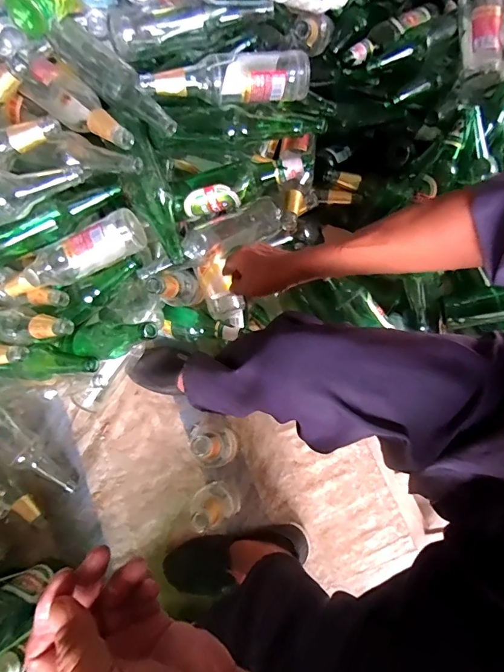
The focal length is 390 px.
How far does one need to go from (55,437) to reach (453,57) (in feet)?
3.49

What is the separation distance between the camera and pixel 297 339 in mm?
356

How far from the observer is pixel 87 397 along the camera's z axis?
0.75m

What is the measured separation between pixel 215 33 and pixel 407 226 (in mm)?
501

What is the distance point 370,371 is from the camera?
0.35m

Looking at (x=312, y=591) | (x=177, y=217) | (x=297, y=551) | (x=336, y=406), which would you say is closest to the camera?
(x=336, y=406)

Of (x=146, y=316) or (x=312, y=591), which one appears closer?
(x=312, y=591)

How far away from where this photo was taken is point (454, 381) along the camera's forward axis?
1.201 feet

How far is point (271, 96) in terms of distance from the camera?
63.4cm

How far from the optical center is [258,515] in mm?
741

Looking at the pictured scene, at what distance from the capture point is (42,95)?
63.2 centimetres

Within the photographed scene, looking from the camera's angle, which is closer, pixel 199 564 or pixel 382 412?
pixel 382 412

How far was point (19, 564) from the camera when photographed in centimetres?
73.2

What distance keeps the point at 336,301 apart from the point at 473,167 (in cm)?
34.0

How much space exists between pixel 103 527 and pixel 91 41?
0.85 metres

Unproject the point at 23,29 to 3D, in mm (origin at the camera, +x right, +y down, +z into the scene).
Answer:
(-347, -465, 598)

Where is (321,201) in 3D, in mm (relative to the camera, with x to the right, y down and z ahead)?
(138, -267, 782)

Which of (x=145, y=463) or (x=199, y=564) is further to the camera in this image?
(x=145, y=463)

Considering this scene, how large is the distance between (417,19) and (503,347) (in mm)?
728

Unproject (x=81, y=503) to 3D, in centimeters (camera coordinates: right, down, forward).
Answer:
(-32.5, 32.0, 75.4)

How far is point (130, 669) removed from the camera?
210 millimetres

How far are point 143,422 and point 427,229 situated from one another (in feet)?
2.05

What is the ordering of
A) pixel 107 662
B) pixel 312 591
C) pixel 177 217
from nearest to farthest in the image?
1. pixel 107 662
2. pixel 312 591
3. pixel 177 217
